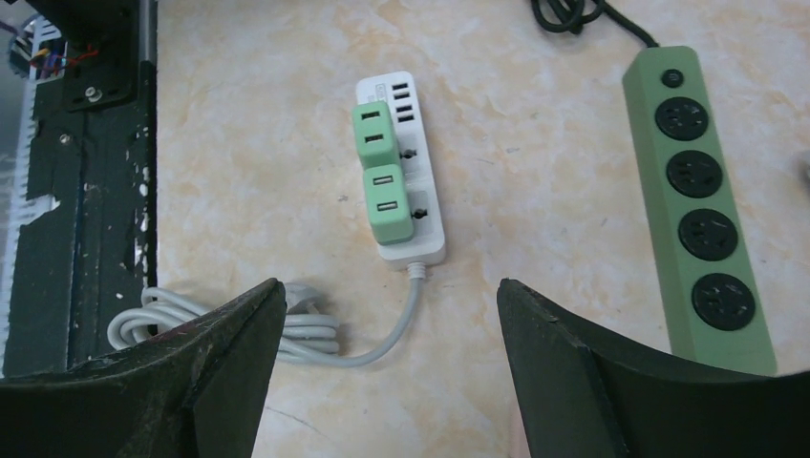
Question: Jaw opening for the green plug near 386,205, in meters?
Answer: Probably around 0.025 m.

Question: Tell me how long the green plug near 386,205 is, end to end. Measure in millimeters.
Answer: Best guess, 51 mm.

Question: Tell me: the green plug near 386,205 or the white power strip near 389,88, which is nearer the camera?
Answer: The green plug is closer.

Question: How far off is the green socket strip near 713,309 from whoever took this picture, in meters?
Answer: 0.259 m from the camera.

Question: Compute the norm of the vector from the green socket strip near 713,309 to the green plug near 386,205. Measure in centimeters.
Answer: Somewhere around 21.7 cm.

